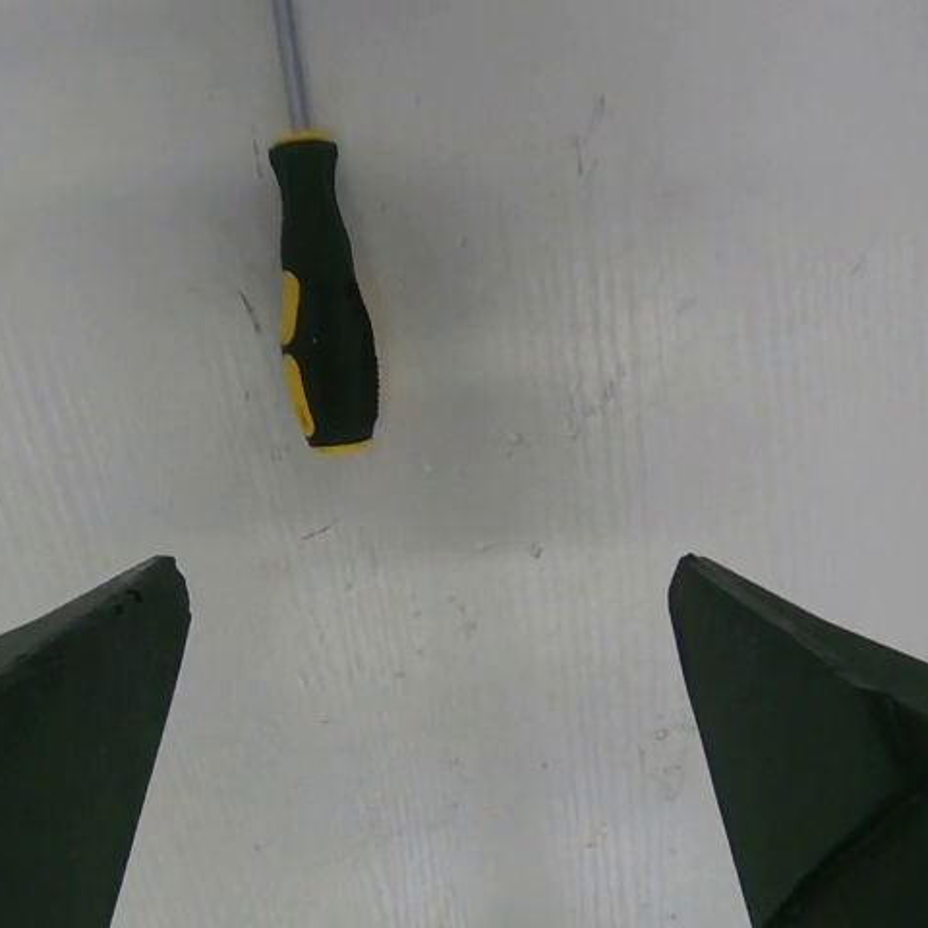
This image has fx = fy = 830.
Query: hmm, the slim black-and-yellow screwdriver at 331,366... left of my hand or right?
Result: Left, no doubt.
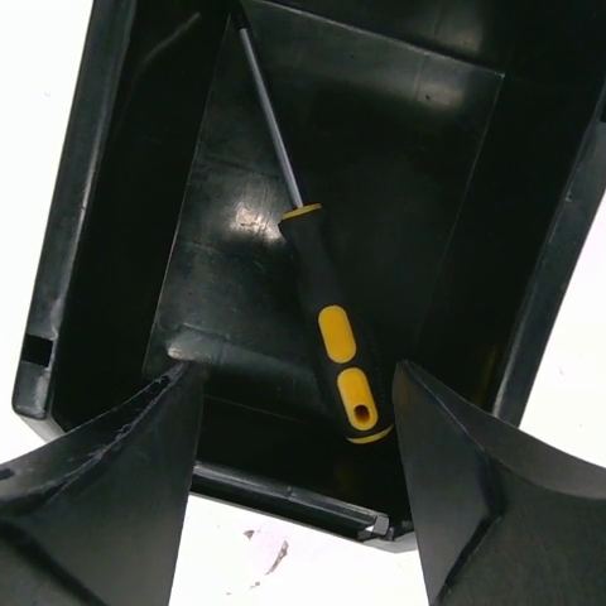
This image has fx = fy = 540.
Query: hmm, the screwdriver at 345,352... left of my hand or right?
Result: Right, no doubt.
